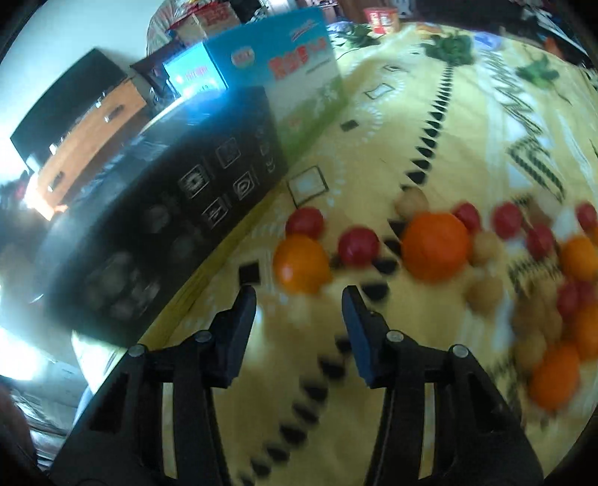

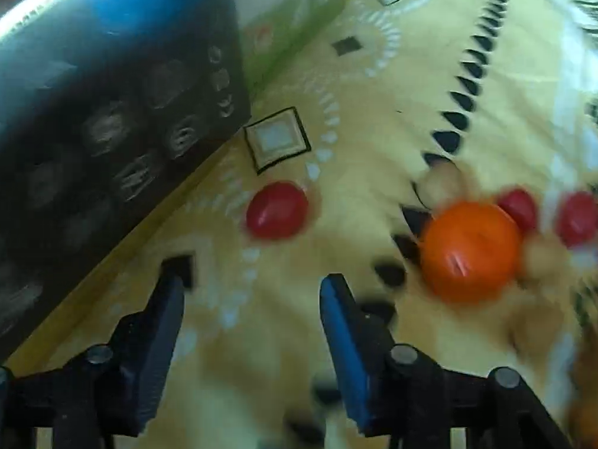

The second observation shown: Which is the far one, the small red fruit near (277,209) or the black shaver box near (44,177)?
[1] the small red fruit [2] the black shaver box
1

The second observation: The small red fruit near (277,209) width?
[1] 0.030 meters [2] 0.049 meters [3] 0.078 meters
1

